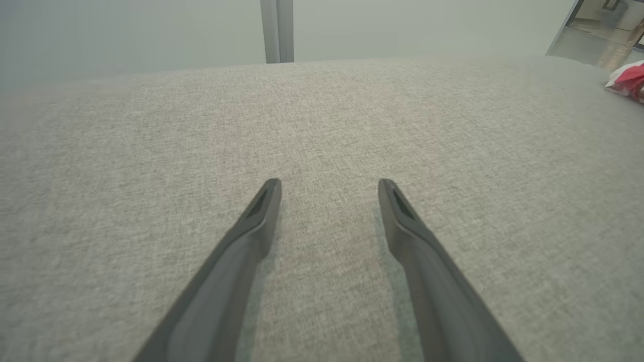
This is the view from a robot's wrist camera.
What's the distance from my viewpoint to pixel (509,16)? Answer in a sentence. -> Pixel (509,16) is at a depth of 0.702 m.
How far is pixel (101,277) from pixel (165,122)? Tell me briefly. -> Straight-line distance, pixel (101,277) to pixel (165,122): 0.101 m.
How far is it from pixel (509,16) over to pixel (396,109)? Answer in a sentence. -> The real-world distance between pixel (509,16) and pixel (396,109) is approximately 0.844 m.
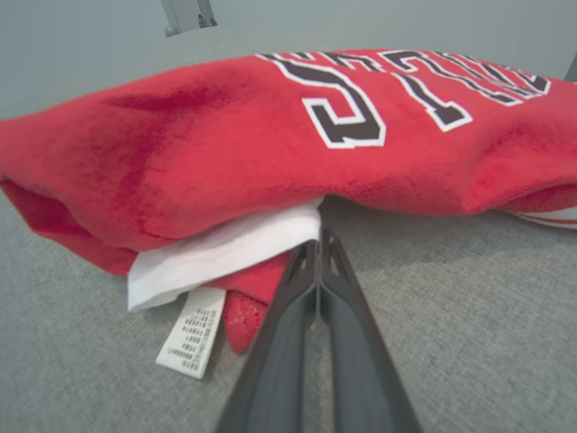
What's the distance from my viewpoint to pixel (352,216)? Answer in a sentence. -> Pixel (352,216) is at a depth of 0.143 m.
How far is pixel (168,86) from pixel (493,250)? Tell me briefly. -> Straight-line distance, pixel (168,86) to pixel (493,250): 0.139 m.
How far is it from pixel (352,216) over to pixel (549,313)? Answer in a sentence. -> The real-world distance between pixel (352,216) and pixel (549,313) is approximately 0.085 m.
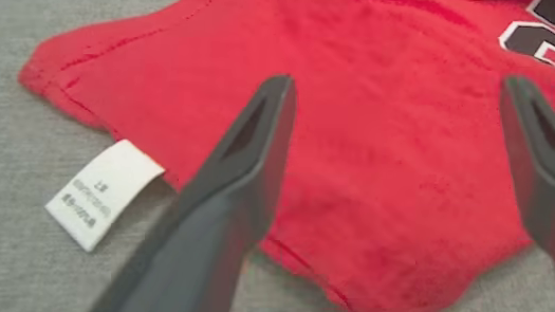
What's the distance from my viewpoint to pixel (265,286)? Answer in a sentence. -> Pixel (265,286) is at a depth of 0.167 m.
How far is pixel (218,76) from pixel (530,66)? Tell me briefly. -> Straight-line distance, pixel (218,76) to pixel (530,66): 0.123 m.
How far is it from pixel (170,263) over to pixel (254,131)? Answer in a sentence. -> The real-world distance between pixel (170,263) and pixel (254,131) is approximately 0.028 m.
